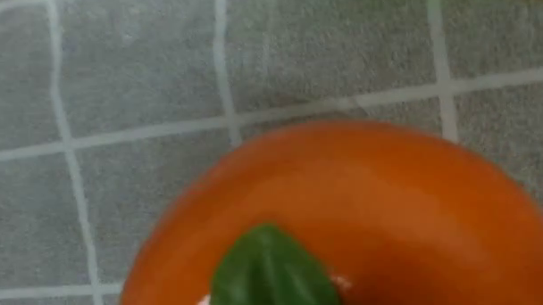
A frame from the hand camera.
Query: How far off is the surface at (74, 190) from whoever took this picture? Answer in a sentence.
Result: Along the camera's viewing axis, the surface at (74, 190) is 21.1 centimeters out.
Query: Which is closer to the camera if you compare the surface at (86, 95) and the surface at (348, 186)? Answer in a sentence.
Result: Of the surface at (86, 95) and the surface at (348, 186), nearest the camera position is the surface at (348, 186).
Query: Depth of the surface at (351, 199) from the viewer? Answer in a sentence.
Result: The surface at (351, 199) lies at roughly 12.5 centimeters from the camera.
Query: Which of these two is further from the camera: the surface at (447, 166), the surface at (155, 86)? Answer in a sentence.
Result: Checking the surface at (447, 166) against the surface at (155, 86), the farther from the camera turns out to be the surface at (155, 86).
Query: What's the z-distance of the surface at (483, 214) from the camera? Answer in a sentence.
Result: From the lens, the surface at (483, 214) is about 12.6 centimeters away.
